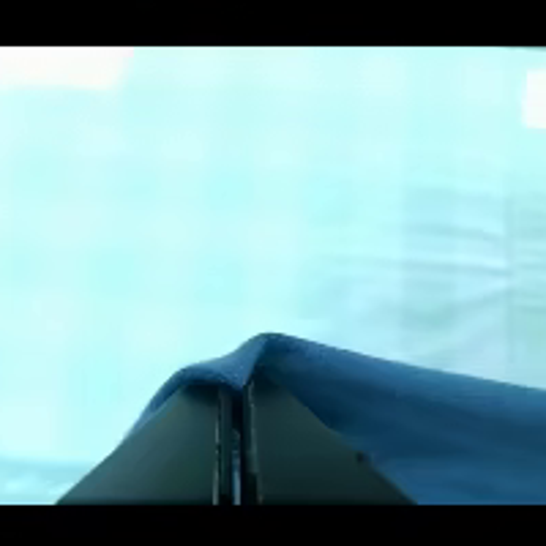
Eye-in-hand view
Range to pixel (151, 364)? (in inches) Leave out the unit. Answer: 18.3
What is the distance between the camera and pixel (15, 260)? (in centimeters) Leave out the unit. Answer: 48.7
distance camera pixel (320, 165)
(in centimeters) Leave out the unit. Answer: 51.4
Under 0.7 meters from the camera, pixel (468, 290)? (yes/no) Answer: yes
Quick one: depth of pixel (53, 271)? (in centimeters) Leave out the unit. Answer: 48.5
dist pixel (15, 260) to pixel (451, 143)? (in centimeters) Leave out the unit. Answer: 34.8
